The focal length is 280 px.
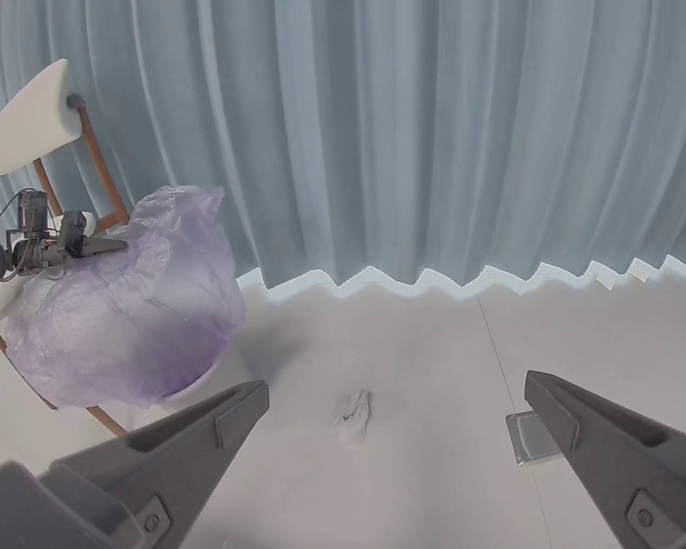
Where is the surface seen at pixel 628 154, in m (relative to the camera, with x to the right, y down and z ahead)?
(0.725, -0.303, 0.443)

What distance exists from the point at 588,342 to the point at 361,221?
73.9 cm

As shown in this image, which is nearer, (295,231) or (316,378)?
(316,378)

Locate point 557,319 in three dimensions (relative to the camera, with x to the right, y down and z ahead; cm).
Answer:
(61.0, 14.5, 65.7)

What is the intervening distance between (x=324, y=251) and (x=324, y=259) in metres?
0.038

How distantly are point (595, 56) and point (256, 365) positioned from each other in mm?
1131

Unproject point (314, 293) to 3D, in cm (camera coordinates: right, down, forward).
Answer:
(-9.2, 6.0, 91.7)

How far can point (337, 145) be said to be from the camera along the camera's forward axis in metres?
0.624

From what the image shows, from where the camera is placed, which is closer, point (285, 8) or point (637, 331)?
point (285, 8)

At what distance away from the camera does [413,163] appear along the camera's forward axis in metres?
0.591

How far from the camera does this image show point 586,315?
2.087ft

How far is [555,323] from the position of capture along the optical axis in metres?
0.648

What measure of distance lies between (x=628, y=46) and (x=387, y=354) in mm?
978

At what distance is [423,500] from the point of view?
0.427 m

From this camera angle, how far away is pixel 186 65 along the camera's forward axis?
0.561 m

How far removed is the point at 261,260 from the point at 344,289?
0.273 m

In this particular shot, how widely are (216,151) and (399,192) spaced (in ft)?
1.718

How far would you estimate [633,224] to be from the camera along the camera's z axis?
0.561m

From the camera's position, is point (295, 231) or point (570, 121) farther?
point (295, 231)

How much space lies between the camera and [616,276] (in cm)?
70.8

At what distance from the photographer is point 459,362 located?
638 mm
